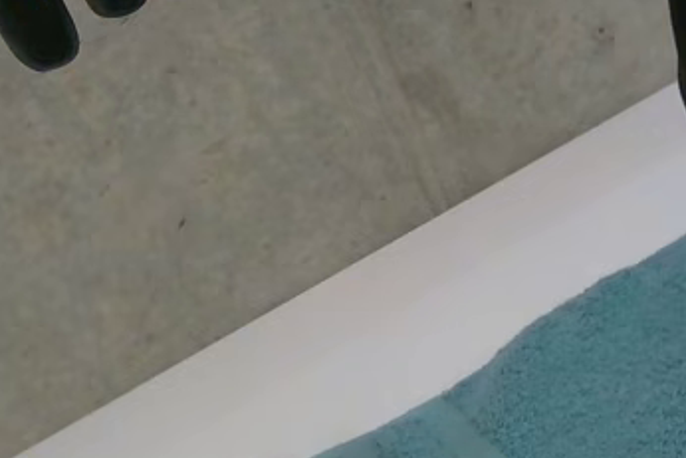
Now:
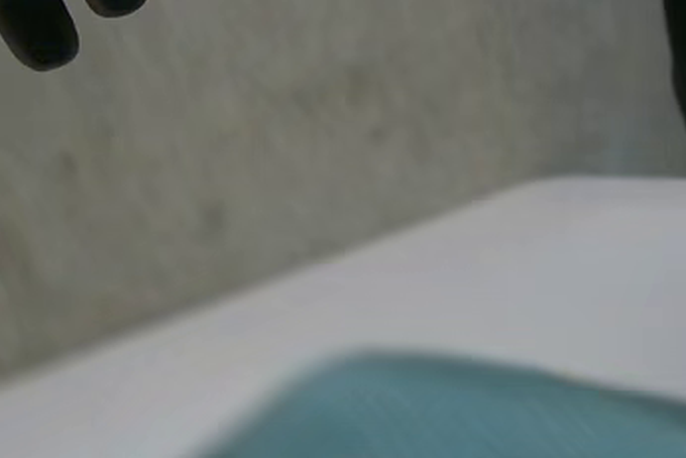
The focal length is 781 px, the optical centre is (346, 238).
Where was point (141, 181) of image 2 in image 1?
[533, 12]
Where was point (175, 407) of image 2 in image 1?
[623, 186]
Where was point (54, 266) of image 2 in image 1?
[474, 101]
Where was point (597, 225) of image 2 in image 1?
out of view
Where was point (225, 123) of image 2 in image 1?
out of view
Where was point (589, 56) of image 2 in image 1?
out of view
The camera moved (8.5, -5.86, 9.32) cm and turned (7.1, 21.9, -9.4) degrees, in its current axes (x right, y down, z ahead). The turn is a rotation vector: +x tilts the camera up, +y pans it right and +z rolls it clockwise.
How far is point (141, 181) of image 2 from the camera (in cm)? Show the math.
In image 1: (533, 12)
Lens distortion: small
Corrected for the turn = (533, 12) rotated by (-7.1, -21.9, 9.4) degrees = (255, 126)
Disparity in x = 255 − 141 = 114 px
Pixels from centre = 255 − 346 = -91 px
Depth = (focal length × move right − pixels from centre × move ahead) / disparity = (781 × 8.5 − (-91) × 9.32) / 114 = (6638.5 − (-848.12)) / 114 = 7486.62 / 114 = 65.7 cm
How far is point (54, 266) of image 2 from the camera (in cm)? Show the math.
In image 1: (474, 101)
Lens distortion: small
Corrected for the turn = (474, 101) rotated by (-7.1, -21.9, 9.4) degrees = (186, 197)
Disparity in x = 186 − 54 = 132 px
Pixels from centre = 186 − 346 = -160 px
Depth = (focal length × move right − pixels from centre × move ahead) / disparity = (781 × 8.5 − (-160) × 9.32) / 132 = (6638.5 − (-1491.2)) / 132 = 8129.7 / 132 = 61.6 cm
